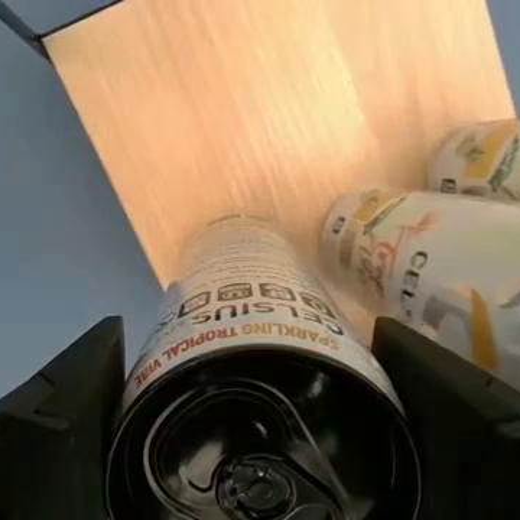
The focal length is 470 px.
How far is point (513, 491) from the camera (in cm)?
6.4
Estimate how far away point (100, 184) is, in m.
0.259
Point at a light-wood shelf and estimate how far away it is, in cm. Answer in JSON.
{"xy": [276, 117], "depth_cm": 22.0}
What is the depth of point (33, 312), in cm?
26.9
